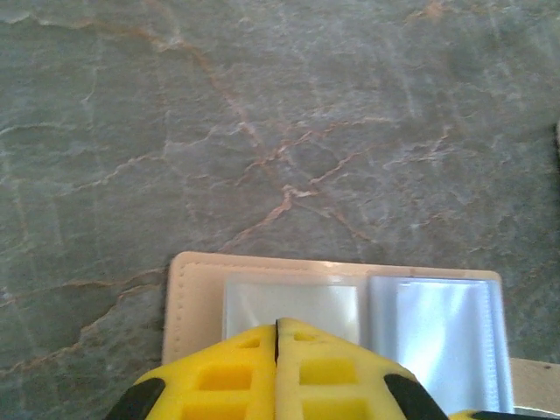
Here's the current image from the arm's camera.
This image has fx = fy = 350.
Query: Tell me how far into the scene the grey veined stone table at (262, 131) sits, measured from the camera. Roughly is fine.
Result: 0.13 meters, roughly.
Query: depth from camera for pixel (500, 87)
Roughly is fine.
Result: Close to 0.22 meters.
Query: Checking: how far is pixel (41, 196) from my camera right now? Roughly is fine.
Result: 0.09 meters.
Query: Compare the depth of pixel (466, 95) and pixel (322, 83); which is closer to the camera?
Result: That would be pixel (322, 83).
Query: What's the z-distance of pixel (297, 398) from the camera? Roughly is fine.
Result: 0.06 meters or so.
